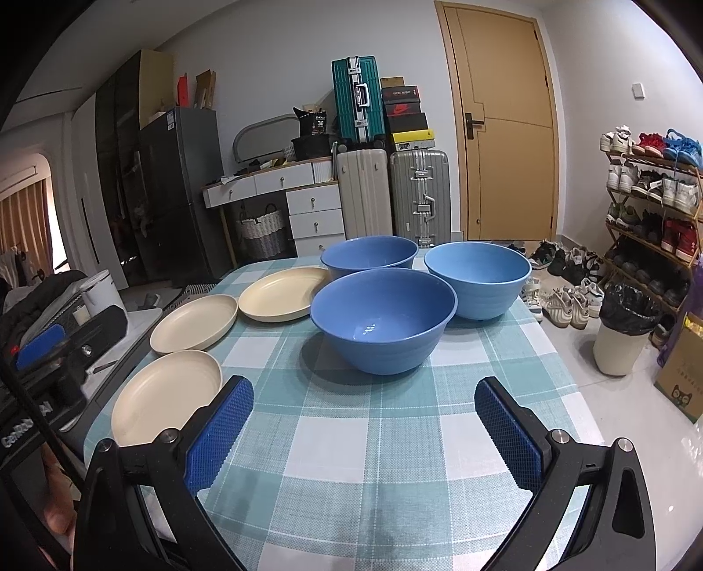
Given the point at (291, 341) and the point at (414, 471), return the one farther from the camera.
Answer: the point at (291, 341)
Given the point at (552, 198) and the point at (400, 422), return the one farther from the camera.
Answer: the point at (552, 198)
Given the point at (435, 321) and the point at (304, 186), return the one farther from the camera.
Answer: the point at (304, 186)
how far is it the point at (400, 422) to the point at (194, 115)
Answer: 2.265m
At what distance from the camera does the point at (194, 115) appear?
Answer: 1.326m
